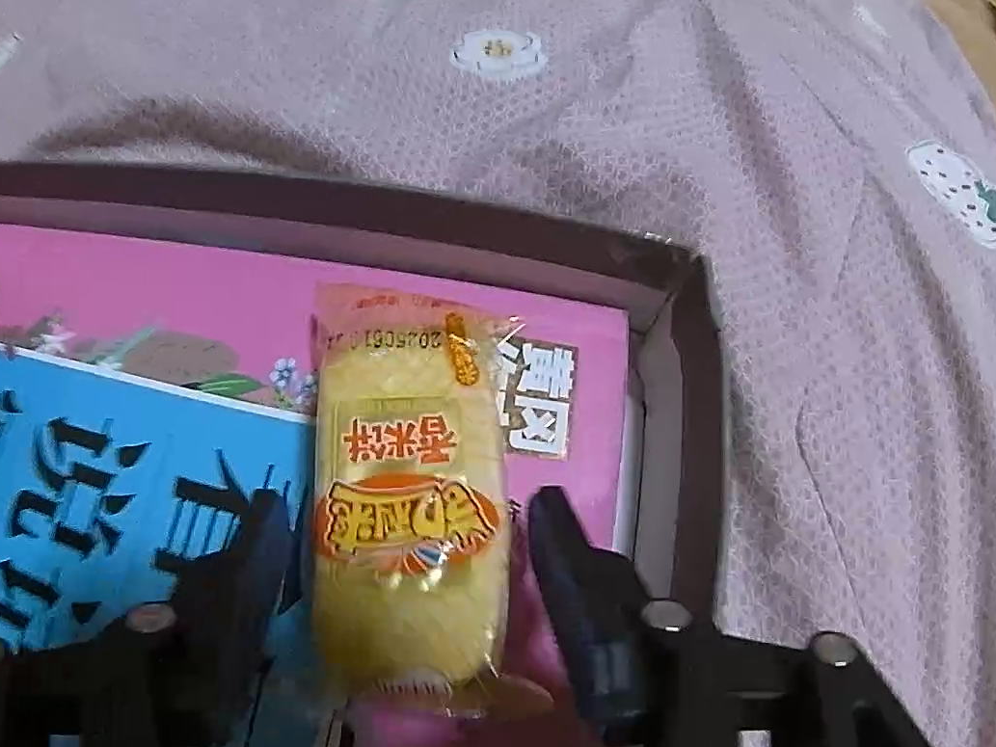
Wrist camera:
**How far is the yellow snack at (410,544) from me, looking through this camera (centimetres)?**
11.3 centimetres

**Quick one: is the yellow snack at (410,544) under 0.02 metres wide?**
nope

